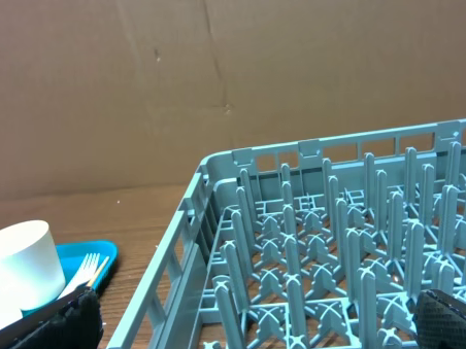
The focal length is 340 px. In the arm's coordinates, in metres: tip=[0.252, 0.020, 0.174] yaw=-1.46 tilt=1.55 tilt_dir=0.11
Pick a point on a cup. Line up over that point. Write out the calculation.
Cup: pixel (26, 262)
Going straight down, the gripper lands: below the image
Offset right in the image ≈ -0.266 m
Offset up in the image ≈ 0.208 m
Image right, in the arm's axes = (cos(yaw), sin(yaw)) = (cos(-1.46), sin(-1.46)) = (0.111, -0.994)
Image up, in the arm's axes = (-sin(yaw), cos(yaw)) = (0.994, 0.111)
Move = offset right · image right + offset up · image up = -0.266 · (0.111, -0.994) + 0.208 · (0.994, 0.111) = (0.177, 0.287) m
Target = tip + move = (0.252, 0.020) + (0.177, 0.287) = (0.429, 0.307) m
Length of the move = √(0.177² + 0.287²) = 0.337 m
Lined up before the move (within 0.02 m)? 0.337 ≥ 0.02, so no
